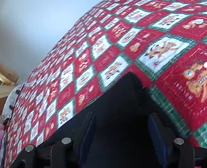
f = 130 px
Figure out whether the surface at [178, 49] or the surface at [50, 100] is nearer the camera.
The surface at [178, 49]
How far does the surface at [82, 54] lie from the point of view of this shot? (Unit: centimeters)
53.4 centimetres
From the camera, how far is the surface at [182, 43]? (Unit: centimeters)
16.2 centimetres
